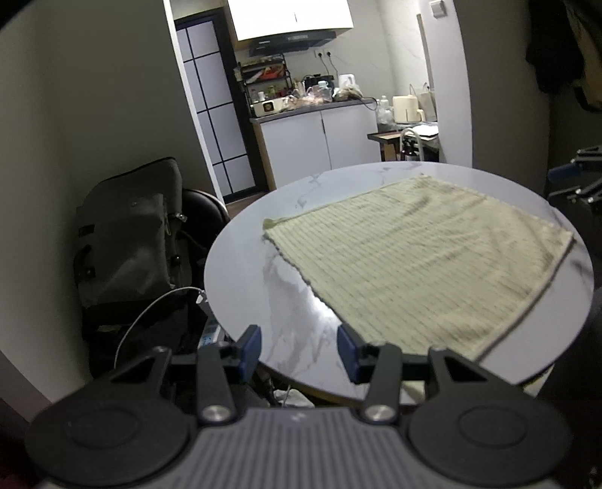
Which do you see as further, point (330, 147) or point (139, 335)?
point (330, 147)

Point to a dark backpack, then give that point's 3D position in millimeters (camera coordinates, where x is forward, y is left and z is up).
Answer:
(127, 240), at (616, 436, 64)

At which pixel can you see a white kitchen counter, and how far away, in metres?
(312, 143), 2.055 metres

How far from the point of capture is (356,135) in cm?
209.9

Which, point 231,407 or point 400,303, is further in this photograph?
point 400,303

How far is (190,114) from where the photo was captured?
73.2 centimetres

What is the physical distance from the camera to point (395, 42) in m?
1.981

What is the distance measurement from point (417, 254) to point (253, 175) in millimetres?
2551

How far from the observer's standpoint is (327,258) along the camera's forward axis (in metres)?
0.324

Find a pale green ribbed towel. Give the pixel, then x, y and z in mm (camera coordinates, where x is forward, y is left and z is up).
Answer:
(418, 259), at (286, -132, 7)

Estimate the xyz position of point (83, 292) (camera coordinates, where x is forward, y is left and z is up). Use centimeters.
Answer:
(56.3, 55.7, -6.8)

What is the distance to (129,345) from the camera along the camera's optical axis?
542 millimetres

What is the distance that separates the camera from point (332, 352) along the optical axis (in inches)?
8.42

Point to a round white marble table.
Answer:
(285, 301)

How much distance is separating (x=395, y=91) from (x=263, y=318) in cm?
305.4

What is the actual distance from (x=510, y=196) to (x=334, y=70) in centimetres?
253.6

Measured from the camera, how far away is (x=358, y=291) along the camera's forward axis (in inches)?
10.43

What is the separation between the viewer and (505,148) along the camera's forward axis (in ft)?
3.565

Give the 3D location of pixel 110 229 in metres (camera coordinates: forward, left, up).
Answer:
(0.605, 0.493, 0.095)

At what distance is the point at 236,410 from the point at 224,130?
268.5 cm

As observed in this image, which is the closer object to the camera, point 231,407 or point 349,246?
point 231,407
